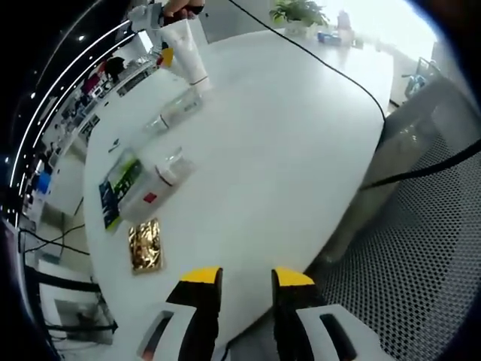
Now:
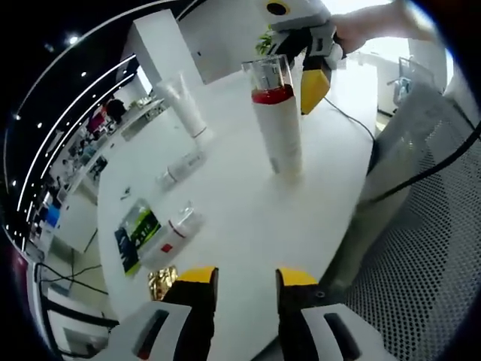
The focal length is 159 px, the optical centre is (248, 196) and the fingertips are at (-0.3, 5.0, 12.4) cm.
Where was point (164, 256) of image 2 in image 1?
[147, 207]
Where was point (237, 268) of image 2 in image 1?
[226, 225]
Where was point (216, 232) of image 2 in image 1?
[204, 181]
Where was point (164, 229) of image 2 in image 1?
[148, 176]
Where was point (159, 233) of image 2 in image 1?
[143, 181]
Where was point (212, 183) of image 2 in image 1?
[207, 129]
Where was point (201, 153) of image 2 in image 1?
[199, 100]
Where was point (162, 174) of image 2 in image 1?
[153, 121]
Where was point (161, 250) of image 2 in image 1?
[144, 201]
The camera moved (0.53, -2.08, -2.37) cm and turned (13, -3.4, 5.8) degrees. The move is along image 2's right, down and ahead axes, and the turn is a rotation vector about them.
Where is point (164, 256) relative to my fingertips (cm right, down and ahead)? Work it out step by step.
In image 1: (147, 207)
Lens distortion: too large to triangulate
Depth ≈ 19.5 cm
Right of the camera ≈ -11.9 cm
Down from the camera ≈ 8.6 cm
Offset = (right, down, depth) - fingertips = (-11.9, 8.6, 19.5) - (-0.3, 5.0, 12.4) = (-11.6, 3.6, 7.1) cm
Is that point where the fingertips would close? no
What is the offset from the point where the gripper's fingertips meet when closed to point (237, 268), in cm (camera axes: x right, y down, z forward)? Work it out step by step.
In image 1: (226, 225)
Lens distortion: small
With the camera's turn undone = (226, 225) rotated by (-13, 3.4, -5.8) degrees = (239, 266)
Shift in x = 239 - 237 = 2 px, too small to triangulate
Depth ≈ 16.9 cm
Right of the camera ≈ -1.2 cm
Down from the camera ≈ 8.2 cm
Offset = (right, down, depth) - fingertips = (-1.2, 8.2, 16.9) - (-0.3, 5.0, 12.4) = (-0.9, 3.2, 4.5) cm
Is that point where the fingertips would close? no
